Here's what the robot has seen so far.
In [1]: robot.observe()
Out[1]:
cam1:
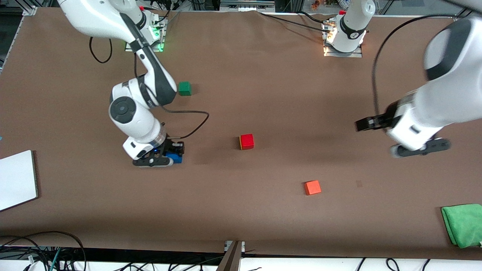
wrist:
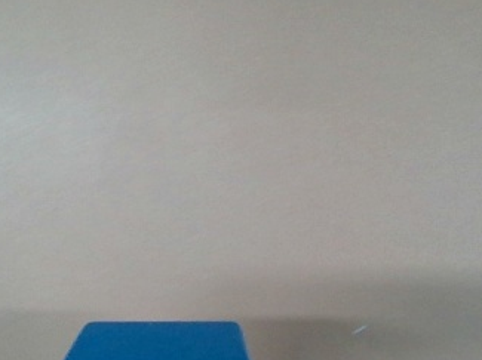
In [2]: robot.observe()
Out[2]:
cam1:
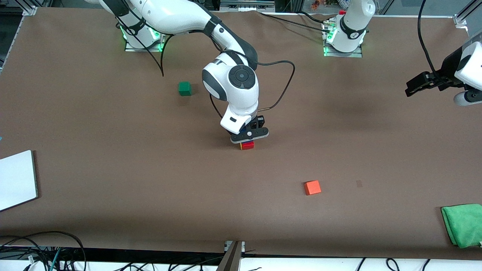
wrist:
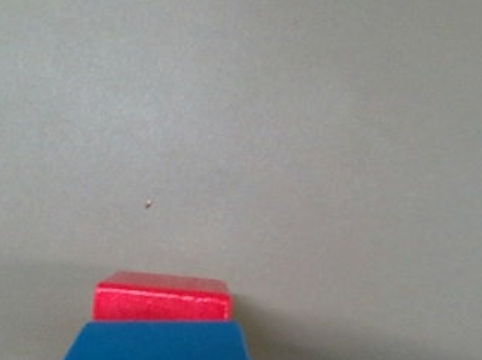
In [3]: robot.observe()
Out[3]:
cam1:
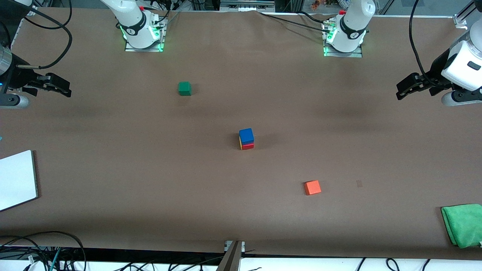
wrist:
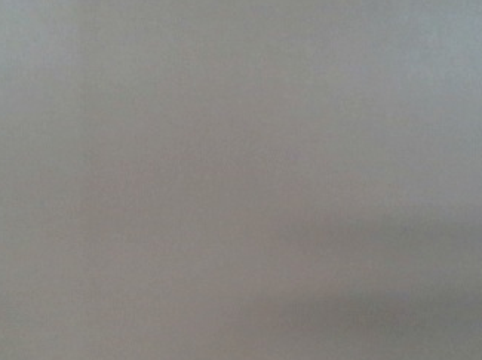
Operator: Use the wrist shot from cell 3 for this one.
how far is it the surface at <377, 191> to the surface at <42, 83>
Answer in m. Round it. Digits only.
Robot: 0.34
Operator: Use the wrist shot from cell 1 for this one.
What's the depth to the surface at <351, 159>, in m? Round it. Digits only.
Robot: 0.28
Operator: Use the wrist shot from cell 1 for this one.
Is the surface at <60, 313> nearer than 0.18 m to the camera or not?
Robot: no
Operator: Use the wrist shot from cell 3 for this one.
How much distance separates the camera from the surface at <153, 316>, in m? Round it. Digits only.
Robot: 0.58
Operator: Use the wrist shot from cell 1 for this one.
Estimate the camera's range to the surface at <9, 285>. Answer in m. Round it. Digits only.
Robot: 0.28
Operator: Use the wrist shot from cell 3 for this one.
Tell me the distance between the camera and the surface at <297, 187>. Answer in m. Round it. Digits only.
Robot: 0.58
